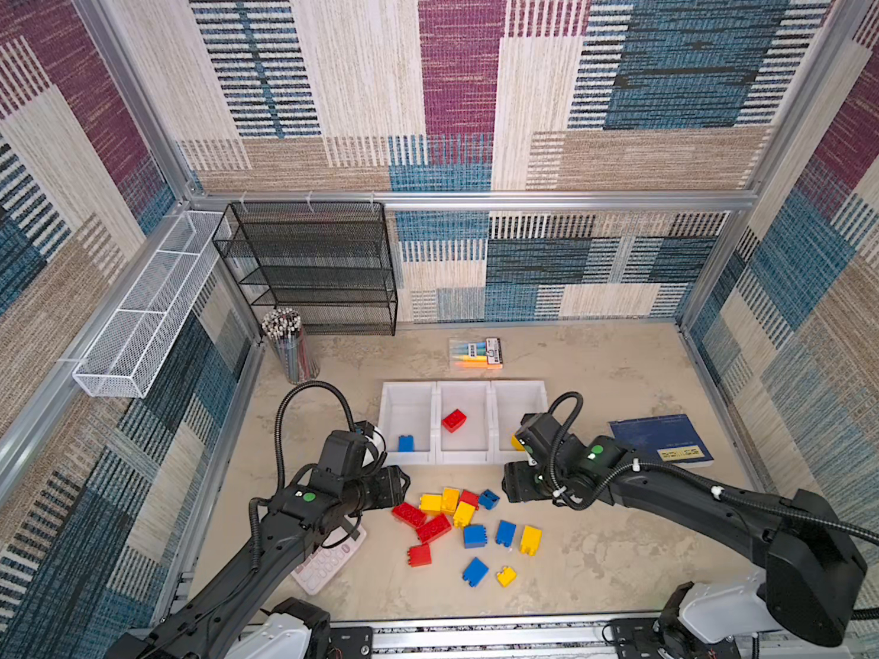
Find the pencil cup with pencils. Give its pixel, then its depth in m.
(285, 329), 0.977 m
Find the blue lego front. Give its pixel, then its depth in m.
(474, 572), 0.823 m
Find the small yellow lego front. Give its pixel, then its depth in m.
(507, 575), 0.814 m
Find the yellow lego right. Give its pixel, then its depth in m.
(531, 537), 0.843 m
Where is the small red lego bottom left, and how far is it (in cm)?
(418, 555), 84.6 cm
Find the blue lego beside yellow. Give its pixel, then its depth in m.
(506, 530), 0.872 m
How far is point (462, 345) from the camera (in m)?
1.160
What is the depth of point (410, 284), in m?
1.164
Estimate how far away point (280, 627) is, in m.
0.614
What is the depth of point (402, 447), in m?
0.963
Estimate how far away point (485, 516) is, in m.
0.891
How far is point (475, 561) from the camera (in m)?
0.836
